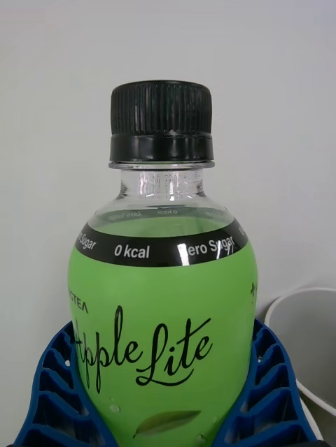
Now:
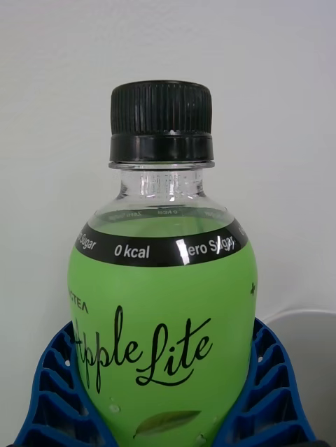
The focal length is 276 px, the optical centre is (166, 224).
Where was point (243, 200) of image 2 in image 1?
[276, 196]
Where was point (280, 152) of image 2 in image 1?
[310, 156]
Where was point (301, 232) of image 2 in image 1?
[322, 224]
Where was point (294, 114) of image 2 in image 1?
[325, 124]
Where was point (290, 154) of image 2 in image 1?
[318, 157]
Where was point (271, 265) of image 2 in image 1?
[294, 250]
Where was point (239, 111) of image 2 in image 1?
[279, 123]
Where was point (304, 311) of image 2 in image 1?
[319, 289]
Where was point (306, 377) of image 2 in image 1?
[316, 343]
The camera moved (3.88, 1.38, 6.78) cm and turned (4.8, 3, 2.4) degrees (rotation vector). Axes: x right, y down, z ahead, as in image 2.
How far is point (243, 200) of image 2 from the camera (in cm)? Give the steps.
Same point in image 1: (276, 196)
Lens distortion: small
With the camera's turn undone = (276, 196) rotated by (-4.8, -3, -2.4) degrees = (258, 215)
Parallax in x = 258 - 243 = 15 px
Pixels from centre = 258 - 166 = 92 px
Depth = (focal length · move right - pixels from centre · move ahead) / parallax = (276 · 3.88 - 92 · 6.78) / 15 = (1070.88 - 623.76) / 15 = 447.12 / 15 = 29.8 cm
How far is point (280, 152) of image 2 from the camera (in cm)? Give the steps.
Same point in image 1: (310, 156)
Lens distortion: small
With the camera's turn undone = (310, 156) rotated by (-4.8, -3, -2.4) degrees = (287, 176)
Parallax in y = 176 - 152 = 24 px
Pixels from centre = 176 - 224 = -48 px
Depth = (focal length · move down - pixels from centre · move ahead) / parallax = (276 · 1.38 - (-48) · 6.78) / 24 = (380.88 - (-325.44)) / 24 = 706.32 / 24 = 29.4 cm
